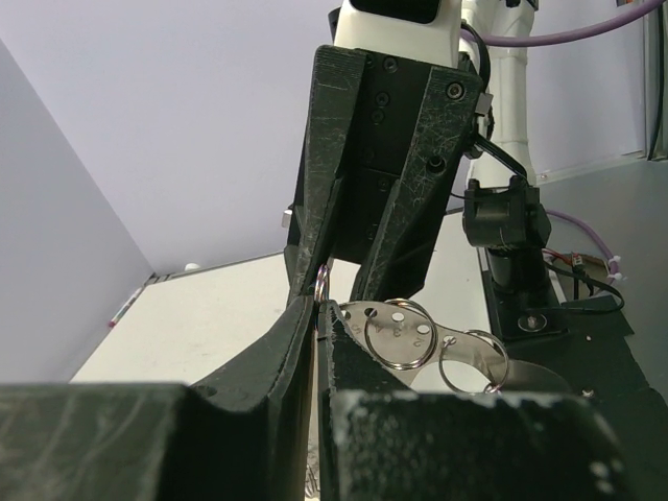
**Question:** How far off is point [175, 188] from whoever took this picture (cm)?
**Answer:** 94.4

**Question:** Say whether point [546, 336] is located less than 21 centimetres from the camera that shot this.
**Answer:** nope

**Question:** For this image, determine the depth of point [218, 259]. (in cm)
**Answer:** 102.7

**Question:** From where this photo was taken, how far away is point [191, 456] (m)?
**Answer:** 0.039

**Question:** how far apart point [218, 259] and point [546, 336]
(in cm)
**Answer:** 73.4

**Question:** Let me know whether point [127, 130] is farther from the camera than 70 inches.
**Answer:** nope

